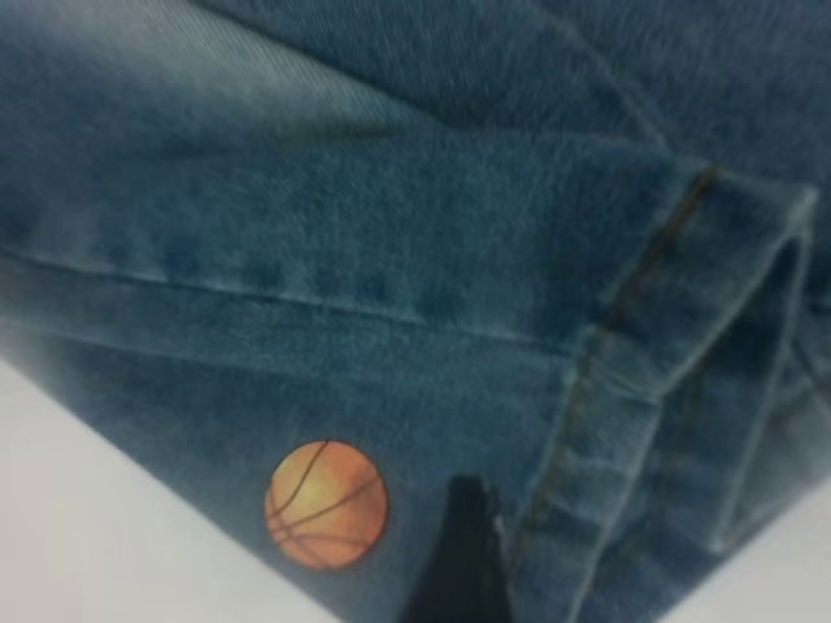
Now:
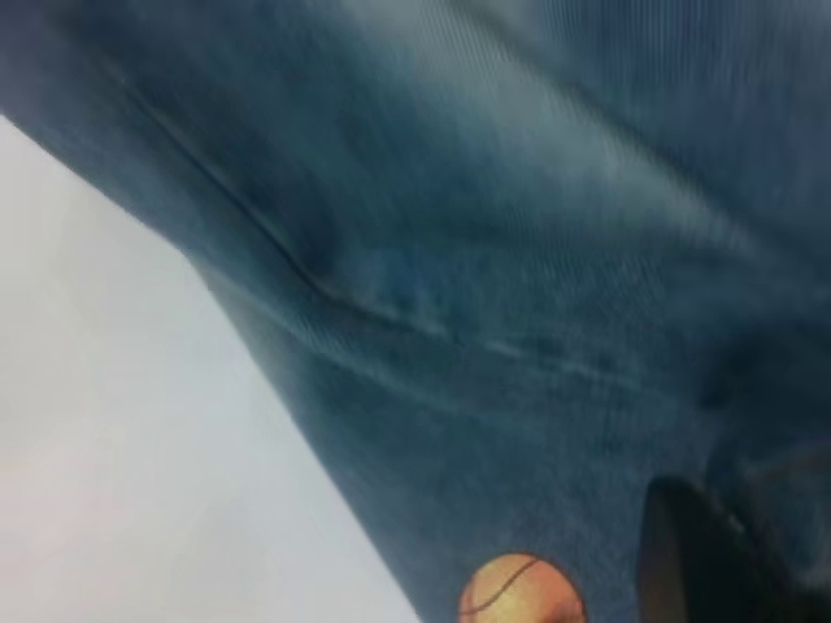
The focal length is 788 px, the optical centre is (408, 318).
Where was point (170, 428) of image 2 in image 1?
out of view
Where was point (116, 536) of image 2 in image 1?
out of view
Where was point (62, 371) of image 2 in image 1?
out of view
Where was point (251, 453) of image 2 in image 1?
[25, 427]
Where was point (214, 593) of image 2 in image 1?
[33, 568]
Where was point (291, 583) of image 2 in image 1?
[104, 532]
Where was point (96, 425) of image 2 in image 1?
out of view
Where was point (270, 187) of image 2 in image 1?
out of view
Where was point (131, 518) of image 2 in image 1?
out of view
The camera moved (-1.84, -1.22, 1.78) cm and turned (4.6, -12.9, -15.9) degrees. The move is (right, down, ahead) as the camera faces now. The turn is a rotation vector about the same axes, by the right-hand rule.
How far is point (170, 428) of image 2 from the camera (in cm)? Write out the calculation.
Same point in image 1: out of view, so can't triangulate
Depth: about 23.0 cm
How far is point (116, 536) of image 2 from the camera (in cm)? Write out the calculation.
Same point in image 1: out of view, so can't triangulate
Depth: about 23.6 cm
